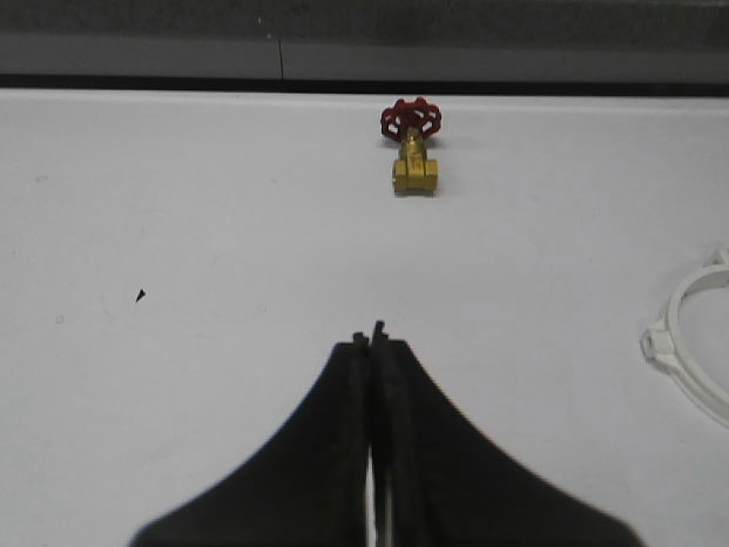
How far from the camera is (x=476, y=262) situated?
0.430 meters

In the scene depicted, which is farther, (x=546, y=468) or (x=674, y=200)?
(x=674, y=200)

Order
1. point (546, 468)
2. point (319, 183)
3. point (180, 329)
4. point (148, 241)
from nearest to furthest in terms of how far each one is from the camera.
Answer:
point (546, 468)
point (180, 329)
point (148, 241)
point (319, 183)

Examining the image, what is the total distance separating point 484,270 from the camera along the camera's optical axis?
16.77 inches

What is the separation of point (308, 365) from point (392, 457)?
0.974ft

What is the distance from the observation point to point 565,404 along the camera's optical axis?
364mm

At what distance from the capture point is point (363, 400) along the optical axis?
0.099 m

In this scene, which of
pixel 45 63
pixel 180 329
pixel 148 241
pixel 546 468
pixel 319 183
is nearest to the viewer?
pixel 546 468

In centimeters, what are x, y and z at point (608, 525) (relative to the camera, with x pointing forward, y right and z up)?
(6.2, 2.6, -2.6)

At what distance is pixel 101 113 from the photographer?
51.9cm

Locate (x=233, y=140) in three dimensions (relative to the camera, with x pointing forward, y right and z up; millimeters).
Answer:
(504, -116, 118)

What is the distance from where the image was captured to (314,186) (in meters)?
0.474

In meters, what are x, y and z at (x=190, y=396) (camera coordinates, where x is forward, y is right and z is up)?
(0.361, -0.107, -0.075)

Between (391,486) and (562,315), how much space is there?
0.349m

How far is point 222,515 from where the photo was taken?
6.3 cm

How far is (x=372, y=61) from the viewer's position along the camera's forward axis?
53.2cm

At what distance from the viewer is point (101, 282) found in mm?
409

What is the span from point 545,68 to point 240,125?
291 millimetres

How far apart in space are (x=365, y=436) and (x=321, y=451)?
13mm

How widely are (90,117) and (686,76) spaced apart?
55.9cm

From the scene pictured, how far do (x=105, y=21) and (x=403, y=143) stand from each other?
0.275m

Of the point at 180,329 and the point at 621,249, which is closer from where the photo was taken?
the point at 180,329
